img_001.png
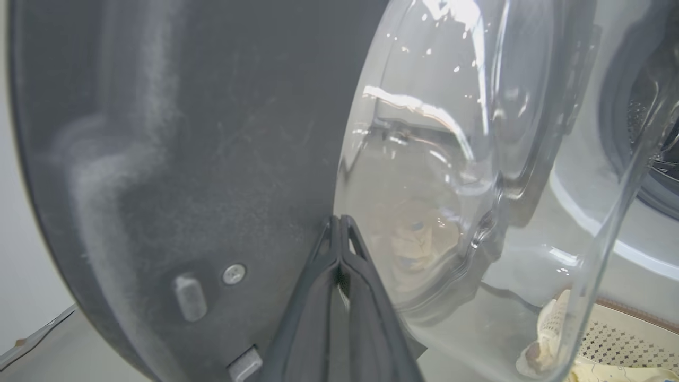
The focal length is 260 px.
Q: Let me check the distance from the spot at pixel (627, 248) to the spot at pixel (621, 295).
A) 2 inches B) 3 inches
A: B
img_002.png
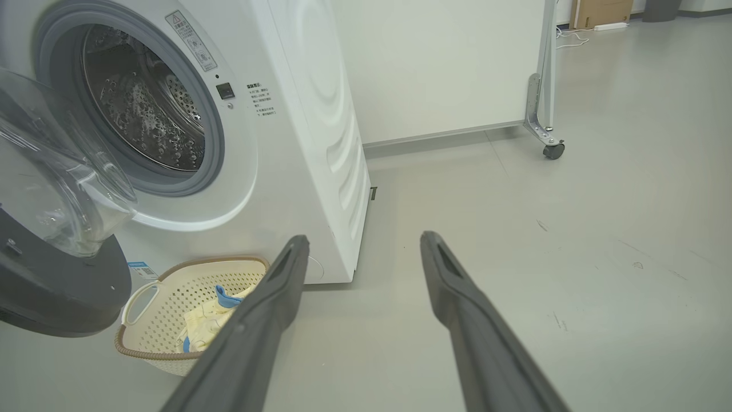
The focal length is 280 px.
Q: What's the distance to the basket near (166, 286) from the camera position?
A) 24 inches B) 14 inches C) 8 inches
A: A
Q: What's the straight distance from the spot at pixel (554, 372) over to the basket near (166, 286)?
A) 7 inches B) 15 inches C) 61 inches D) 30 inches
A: D
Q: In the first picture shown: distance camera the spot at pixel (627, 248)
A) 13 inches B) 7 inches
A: A
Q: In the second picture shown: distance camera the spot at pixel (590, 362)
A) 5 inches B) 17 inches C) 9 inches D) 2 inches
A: B
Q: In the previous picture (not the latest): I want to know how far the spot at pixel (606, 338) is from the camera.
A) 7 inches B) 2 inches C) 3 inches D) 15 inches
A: D
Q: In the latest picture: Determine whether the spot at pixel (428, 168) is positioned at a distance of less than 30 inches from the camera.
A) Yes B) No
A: B
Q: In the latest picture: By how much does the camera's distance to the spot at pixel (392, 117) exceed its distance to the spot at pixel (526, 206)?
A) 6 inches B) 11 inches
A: B
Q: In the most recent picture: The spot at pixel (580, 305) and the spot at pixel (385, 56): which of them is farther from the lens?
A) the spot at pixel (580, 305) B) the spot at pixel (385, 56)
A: B
